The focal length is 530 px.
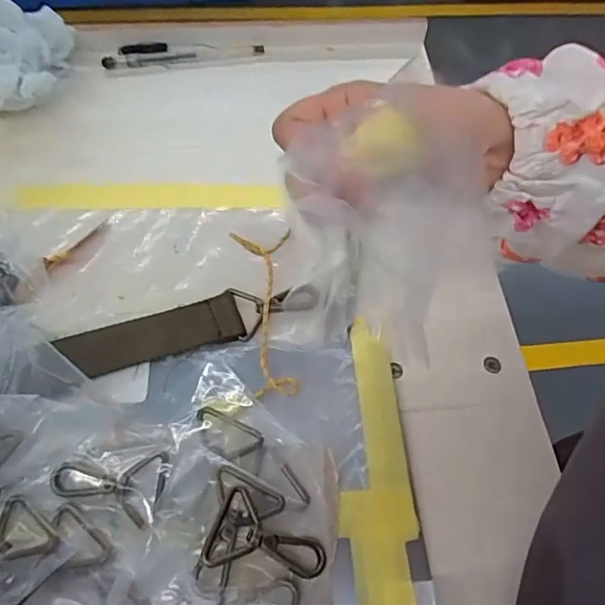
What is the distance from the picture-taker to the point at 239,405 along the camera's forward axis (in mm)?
323

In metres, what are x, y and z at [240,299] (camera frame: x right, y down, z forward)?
(-0.043, -0.002, 0.373)

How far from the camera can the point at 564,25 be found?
2032 millimetres

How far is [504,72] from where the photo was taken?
0.800ft

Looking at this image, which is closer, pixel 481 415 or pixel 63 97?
pixel 481 415

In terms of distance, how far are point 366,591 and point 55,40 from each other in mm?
487

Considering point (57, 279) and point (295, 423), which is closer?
point (295, 423)

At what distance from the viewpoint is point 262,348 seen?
34.4 cm

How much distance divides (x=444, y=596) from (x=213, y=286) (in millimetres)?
239

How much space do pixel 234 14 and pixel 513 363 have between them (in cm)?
180.0

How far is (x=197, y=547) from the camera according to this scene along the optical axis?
286 millimetres

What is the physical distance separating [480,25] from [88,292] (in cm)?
201.2

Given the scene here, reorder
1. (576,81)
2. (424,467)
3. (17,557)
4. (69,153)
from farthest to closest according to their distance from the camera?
(69,153)
(424,467)
(17,557)
(576,81)

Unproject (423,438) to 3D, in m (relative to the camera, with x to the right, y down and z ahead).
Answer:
(0.077, 0.086, 0.335)

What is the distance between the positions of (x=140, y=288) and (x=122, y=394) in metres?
0.084

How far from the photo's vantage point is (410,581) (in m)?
0.292

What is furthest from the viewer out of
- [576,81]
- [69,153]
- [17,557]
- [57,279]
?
[69,153]

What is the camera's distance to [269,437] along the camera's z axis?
317 mm

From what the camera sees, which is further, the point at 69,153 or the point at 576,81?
the point at 69,153

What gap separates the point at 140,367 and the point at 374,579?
0.611 feet

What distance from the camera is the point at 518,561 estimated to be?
0.304 metres

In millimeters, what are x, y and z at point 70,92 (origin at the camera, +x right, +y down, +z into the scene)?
(-207, -187, 472)

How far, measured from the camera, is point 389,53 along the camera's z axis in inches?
20.69
